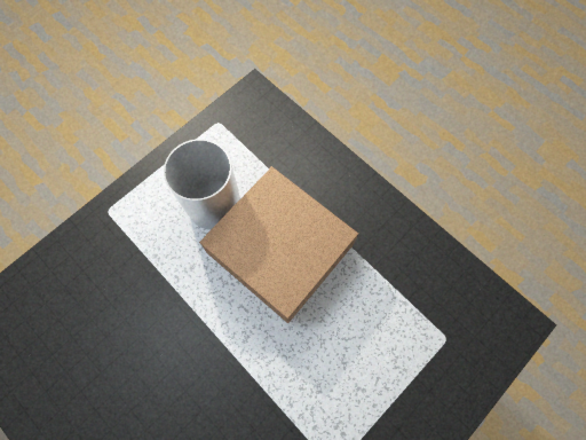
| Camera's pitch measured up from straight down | 20 degrees |
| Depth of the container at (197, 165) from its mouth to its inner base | 17.3 cm |
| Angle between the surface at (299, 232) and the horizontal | 0 degrees |
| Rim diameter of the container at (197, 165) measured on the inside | 11.8 cm |
